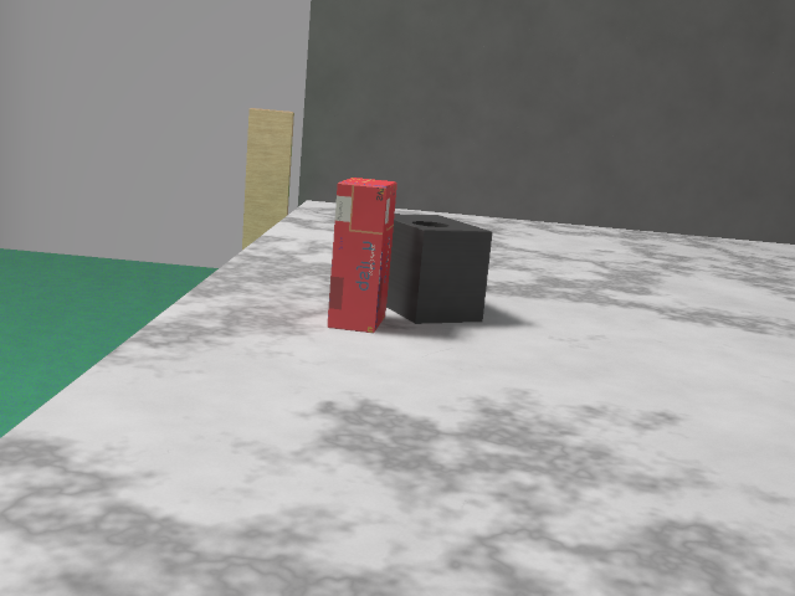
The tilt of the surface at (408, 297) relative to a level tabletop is 90 deg.
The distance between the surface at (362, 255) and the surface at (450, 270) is 7.0 centimeters.
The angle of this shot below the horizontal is 12 deg.
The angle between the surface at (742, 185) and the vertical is 0 deg.
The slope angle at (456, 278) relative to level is 90 deg.
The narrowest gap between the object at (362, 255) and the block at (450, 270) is 1.3 centimeters.
